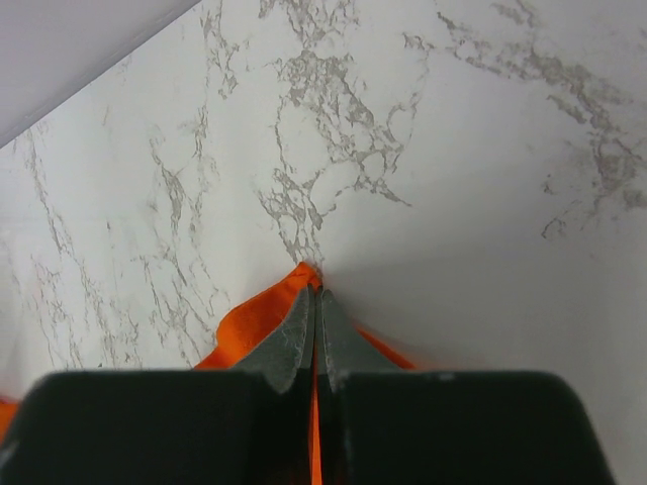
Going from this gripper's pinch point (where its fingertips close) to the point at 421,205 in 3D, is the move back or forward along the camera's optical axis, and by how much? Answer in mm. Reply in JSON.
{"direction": "back", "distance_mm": 19}

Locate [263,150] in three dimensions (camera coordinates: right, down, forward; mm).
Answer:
(-25, -39, 167)

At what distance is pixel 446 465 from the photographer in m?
0.029

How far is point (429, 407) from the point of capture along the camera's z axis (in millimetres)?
32

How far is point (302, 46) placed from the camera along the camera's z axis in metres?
0.152

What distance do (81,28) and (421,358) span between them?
0.728 ft

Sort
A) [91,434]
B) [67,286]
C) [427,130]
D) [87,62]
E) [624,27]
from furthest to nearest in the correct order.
[67,286] → [87,62] → [427,130] → [624,27] → [91,434]

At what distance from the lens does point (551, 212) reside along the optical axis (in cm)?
10.8

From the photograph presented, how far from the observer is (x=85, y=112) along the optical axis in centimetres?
25.2

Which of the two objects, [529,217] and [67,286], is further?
[67,286]

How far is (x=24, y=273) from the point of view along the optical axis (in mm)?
330

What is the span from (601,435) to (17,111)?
0.372 m

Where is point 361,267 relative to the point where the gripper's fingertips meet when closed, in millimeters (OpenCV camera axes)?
(16, -12, -5)

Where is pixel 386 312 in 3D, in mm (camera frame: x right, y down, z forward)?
(23, 24, 139)

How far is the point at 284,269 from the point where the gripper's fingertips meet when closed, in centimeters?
2.3

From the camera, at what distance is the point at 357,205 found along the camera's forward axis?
14.3 centimetres

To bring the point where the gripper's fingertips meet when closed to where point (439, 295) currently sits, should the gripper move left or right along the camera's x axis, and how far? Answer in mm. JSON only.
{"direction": "right", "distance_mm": 40}

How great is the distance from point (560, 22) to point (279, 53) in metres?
0.099

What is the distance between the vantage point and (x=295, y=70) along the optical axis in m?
0.155

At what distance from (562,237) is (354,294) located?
70mm

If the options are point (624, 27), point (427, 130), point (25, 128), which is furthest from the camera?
point (25, 128)

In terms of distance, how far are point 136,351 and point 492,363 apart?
20.3 cm

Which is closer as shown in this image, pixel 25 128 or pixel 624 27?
pixel 624 27

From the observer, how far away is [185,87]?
0.634 ft

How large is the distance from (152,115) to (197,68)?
42mm

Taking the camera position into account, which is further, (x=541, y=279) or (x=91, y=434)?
(x=541, y=279)

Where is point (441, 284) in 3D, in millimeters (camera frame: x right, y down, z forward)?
(39, 13, 127)
